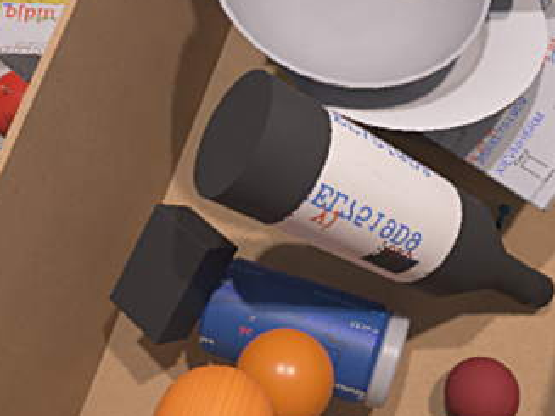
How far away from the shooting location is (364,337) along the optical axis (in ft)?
1.38

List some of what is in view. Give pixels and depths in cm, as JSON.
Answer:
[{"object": "block", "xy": [172, 272], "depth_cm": 41.7}, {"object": "ball", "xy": [482, 393], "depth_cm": 42.0}]

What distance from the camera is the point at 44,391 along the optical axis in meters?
0.45

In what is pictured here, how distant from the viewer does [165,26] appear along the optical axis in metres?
0.47

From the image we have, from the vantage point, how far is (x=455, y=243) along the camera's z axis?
370 millimetres

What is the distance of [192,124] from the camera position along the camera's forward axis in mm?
572

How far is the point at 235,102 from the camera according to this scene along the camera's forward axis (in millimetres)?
339
